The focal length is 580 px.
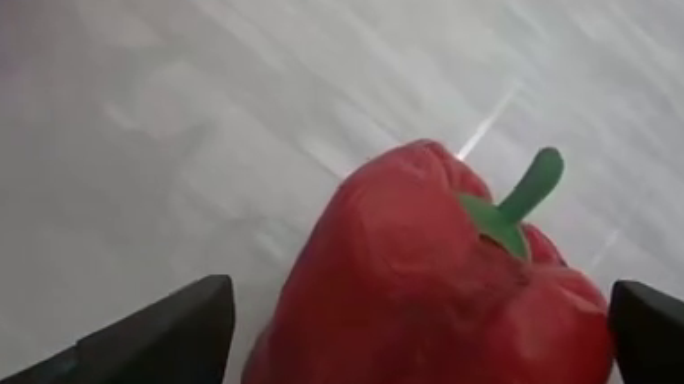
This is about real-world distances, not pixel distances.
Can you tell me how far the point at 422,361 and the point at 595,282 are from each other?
85mm

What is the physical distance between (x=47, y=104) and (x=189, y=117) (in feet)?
0.140

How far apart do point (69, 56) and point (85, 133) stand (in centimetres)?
2.4

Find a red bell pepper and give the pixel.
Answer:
(435, 329)

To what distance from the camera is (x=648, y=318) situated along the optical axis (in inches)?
3.56

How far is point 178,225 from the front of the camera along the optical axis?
167mm

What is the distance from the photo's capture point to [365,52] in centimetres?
16.9

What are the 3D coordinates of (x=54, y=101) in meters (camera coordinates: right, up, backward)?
(-0.084, 0.027, -0.175)

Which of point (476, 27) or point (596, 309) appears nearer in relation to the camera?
point (596, 309)

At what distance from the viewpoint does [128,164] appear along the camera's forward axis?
6.71 inches

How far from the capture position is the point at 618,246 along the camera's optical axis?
155 mm

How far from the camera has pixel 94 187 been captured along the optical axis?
0.170 m

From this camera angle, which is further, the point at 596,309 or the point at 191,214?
the point at 191,214

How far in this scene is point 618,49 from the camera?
0.162 m

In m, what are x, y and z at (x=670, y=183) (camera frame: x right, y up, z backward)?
(0.091, 0.002, -0.156)

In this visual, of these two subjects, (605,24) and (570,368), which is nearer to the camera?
(570,368)

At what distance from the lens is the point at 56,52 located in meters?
0.176

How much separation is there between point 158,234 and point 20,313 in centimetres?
4.5
